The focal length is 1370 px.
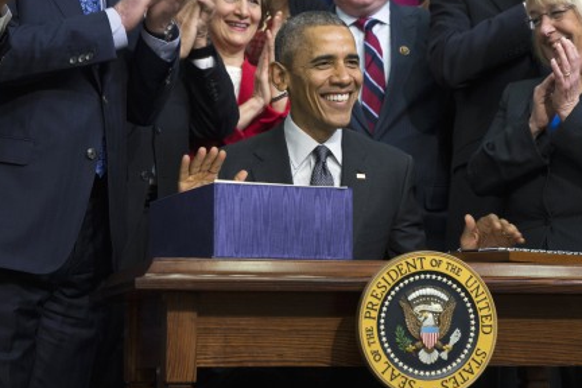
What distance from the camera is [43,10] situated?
9.37 feet

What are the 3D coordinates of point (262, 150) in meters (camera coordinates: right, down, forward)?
(-0.07, -0.10, 3.18)

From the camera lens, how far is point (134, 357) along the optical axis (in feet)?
8.90

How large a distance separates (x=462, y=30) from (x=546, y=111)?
53cm

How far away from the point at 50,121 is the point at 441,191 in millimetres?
1329

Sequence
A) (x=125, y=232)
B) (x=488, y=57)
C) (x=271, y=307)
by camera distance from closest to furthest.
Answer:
(x=271, y=307) < (x=125, y=232) < (x=488, y=57)

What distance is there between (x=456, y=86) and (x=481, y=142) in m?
0.18

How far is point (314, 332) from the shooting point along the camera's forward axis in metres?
2.31

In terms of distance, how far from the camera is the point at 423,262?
229 centimetres

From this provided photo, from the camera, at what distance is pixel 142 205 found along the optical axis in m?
3.19

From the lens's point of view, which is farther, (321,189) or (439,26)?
(439,26)

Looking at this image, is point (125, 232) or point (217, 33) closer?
point (125, 232)

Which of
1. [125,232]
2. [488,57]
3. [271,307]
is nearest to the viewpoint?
[271,307]

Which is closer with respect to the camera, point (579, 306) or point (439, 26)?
point (579, 306)

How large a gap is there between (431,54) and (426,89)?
0.58ft

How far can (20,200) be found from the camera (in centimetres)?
271

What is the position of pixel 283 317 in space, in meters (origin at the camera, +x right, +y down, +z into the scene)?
(-0.01, 0.21, 2.29)

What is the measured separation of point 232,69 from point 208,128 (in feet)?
1.71

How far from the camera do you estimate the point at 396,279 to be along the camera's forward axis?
2.27 m

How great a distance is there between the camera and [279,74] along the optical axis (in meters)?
3.35

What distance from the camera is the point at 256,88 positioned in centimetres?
379

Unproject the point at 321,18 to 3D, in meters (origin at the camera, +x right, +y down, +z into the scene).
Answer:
(0.07, -0.43, 3.36)

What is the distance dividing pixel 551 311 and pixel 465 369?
0.22 meters
